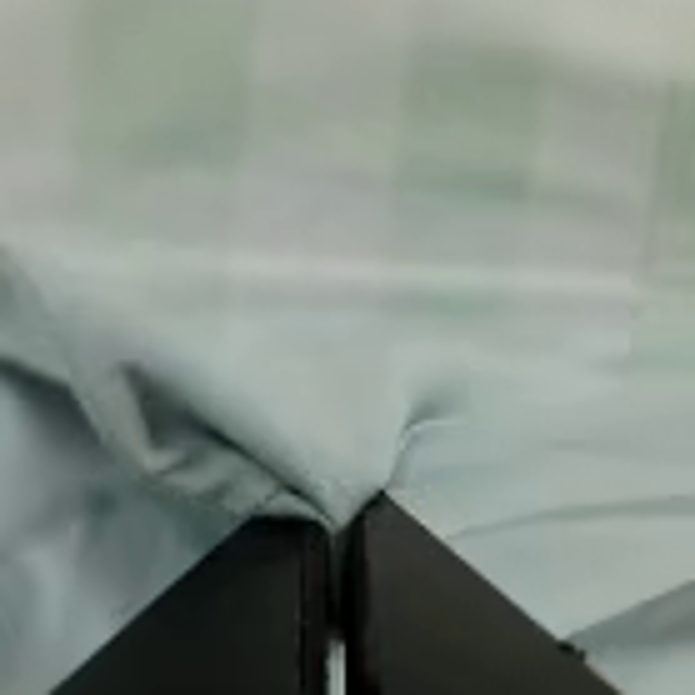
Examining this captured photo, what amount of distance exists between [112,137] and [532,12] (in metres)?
0.109

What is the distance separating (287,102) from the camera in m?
0.276

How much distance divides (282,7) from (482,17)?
52 millimetres

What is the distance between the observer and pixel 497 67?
295 millimetres

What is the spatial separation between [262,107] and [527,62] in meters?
0.071

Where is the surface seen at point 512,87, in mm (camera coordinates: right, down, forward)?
(41, -65, 299)

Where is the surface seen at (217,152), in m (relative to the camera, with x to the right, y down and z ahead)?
(-0.029, -0.044, 0.272)

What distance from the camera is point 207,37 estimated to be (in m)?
0.265

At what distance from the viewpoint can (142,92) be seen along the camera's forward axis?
262 mm

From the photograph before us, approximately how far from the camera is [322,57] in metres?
0.277

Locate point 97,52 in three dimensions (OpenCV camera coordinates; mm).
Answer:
(-53, -63, 256)

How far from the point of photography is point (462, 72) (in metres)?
0.292

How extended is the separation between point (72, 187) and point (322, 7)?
0.230 ft

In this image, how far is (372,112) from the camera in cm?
28.5

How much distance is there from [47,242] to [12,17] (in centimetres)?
4.8

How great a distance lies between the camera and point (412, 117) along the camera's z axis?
0.951 ft

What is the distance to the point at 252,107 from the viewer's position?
273 millimetres

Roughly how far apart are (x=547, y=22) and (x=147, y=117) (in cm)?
10.4
